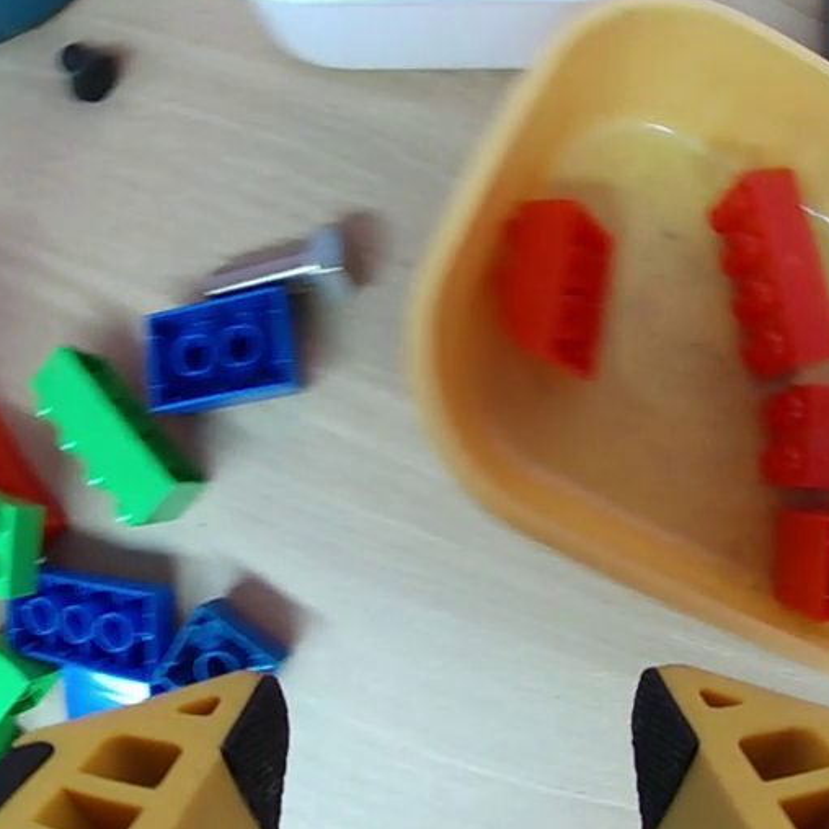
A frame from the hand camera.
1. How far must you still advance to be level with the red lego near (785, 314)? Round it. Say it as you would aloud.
five inches
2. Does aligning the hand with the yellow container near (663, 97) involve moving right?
yes
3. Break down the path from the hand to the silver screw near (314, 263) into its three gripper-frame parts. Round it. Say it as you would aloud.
left two inches, up one inch and forward six inches
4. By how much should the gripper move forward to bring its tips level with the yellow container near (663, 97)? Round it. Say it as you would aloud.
seven inches
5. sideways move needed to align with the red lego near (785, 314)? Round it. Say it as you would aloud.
right four inches
